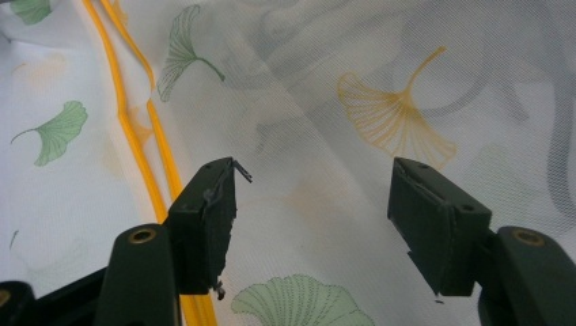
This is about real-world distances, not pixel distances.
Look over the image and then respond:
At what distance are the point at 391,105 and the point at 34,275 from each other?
205mm

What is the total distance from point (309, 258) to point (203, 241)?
0.072 meters

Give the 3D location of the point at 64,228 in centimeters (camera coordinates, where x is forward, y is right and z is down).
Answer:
(16.0, -12.2, 3.6)

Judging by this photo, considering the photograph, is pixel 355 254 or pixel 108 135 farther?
pixel 108 135

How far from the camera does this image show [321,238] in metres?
0.139

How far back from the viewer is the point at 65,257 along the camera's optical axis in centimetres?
15.2

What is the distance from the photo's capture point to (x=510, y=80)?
0.488ft

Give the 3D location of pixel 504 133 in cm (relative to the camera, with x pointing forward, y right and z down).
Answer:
(14.5, 10.8, -1.5)

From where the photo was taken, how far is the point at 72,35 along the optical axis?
0.833 ft

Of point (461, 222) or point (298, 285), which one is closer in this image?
point (461, 222)

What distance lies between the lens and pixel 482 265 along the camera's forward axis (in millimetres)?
68

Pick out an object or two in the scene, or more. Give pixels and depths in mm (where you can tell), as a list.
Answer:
- zipper (136, 143): 183 mm
- mesh (326, 107)

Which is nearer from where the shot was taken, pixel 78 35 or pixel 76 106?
pixel 76 106

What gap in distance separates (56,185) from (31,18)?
8.14 inches

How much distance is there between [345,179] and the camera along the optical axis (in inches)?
5.89

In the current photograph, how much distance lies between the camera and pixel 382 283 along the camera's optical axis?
0.129 m

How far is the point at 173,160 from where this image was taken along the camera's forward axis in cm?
17.3

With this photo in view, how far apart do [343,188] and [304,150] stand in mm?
29
